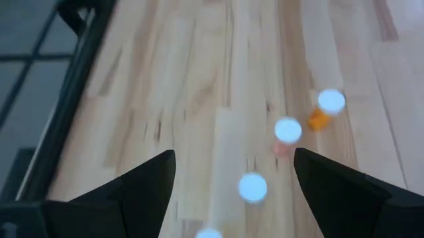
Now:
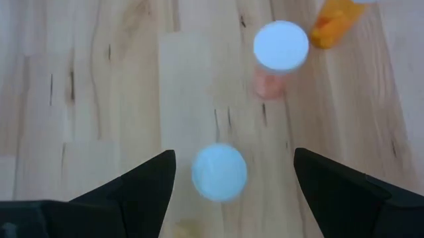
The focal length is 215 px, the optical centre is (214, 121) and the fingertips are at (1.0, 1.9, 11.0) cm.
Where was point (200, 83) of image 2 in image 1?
[239, 141]
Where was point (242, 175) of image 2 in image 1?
[264, 190]
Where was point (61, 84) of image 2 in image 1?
[152, 129]
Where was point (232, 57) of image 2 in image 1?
[260, 128]
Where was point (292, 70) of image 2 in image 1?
[292, 142]
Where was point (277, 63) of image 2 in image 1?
[285, 138]
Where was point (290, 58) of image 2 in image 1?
[292, 136]
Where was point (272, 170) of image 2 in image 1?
[278, 198]
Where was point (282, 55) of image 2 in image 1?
[288, 135]
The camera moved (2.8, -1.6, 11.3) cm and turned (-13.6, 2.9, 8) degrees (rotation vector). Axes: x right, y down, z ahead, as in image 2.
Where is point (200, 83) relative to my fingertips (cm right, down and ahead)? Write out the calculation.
In image 1: (239, 141)
Lens distortion: small
With the camera's turn undone = (239, 141) rotated by (13.6, -2.9, -8) degrees = (227, 87)
Parallax in x = 227 - 200 = 27 px
Pixels from centre = 227 - 214 = 13 px
Depth = (focal length · move right - pixels from centre · move ahead) / parallax = (215 · 2.8 - 13 · 11.3) / 27 = (602 - 146.9) / 27 = 455.1 / 27 = 16.9 cm
Right of the camera = (x - centre x) · depth / focal length = (200 - 214) · 16.9 / 215 = -1.1 cm
Down from the camera = (y - centre y) · depth / focal length = (83 - 121) · 16.9 / 215 = -3.0 cm
Offset = (right, down, depth) - fingertips = (-1.1, -3.0, 16.9) - (1.0, 1.9, 11.0) = (-2.1, -4.9, 5.9) cm
Between the fingers? no
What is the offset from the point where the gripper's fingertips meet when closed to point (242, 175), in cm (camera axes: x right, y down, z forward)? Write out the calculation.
In image 1: (264, 190)
Lens distortion: small
With the camera's turn undone = (264, 190) rotated by (13.6, -2.9, -8) degrees = (256, 130)
Parallax in y = 130 - 175 = -45 px
Pixels from centre = 130 - 121 = 9 px
Depth = (focal length · move down - pixels from centre · move ahead) / parallax = (215 · (-1.6) - 9 · 11.3) / (-45) = (-344 - 101.7) / (-45) = -445.7 / (-45) = 9.9 cm
Right of the camera = (x - centre x) · depth / focal length = (242 - 214) · 9.9 / 215 = 1.3 cm
Down from the camera = (y - centre y) · depth / focal length = (175 - 121) · 9.9 / 215 = 2.5 cm
Offset = (right, down, depth) - fingertips = (1.3, 2.5, 9.9) - (1.0, 1.9, 11.0) = (0.3, 0.6, -1.1) cm
Between the fingers? yes
